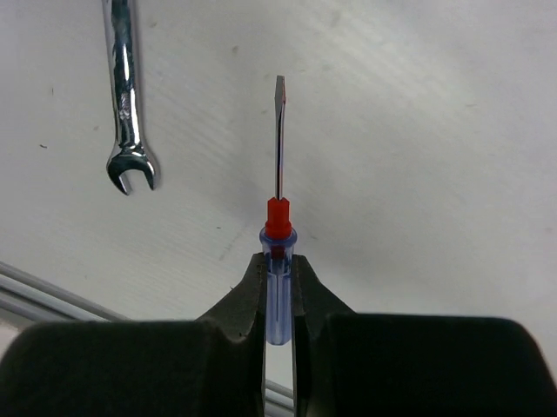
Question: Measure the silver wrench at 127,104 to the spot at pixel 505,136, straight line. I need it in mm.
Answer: 183 mm

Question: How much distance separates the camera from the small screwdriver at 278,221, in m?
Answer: 0.137 m

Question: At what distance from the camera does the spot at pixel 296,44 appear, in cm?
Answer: 14.8 cm

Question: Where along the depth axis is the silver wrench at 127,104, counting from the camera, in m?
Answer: 0.154 m

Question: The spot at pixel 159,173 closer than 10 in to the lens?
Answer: Yep

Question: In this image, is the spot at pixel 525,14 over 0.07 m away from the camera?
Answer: Yep

